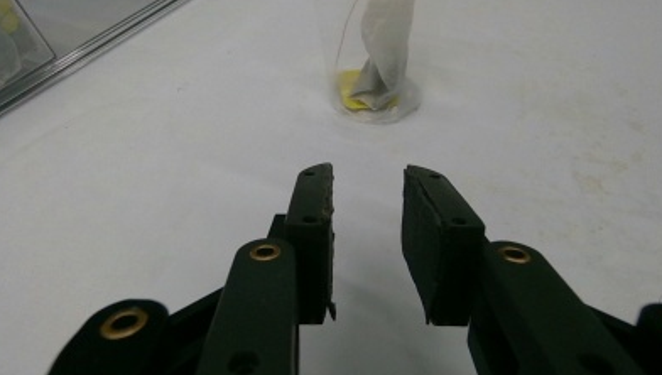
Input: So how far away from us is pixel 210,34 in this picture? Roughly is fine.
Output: Close to 247 mm.
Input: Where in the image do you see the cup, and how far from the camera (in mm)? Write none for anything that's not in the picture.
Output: 368,49, 160 mm
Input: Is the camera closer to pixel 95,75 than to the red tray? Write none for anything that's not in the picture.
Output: none
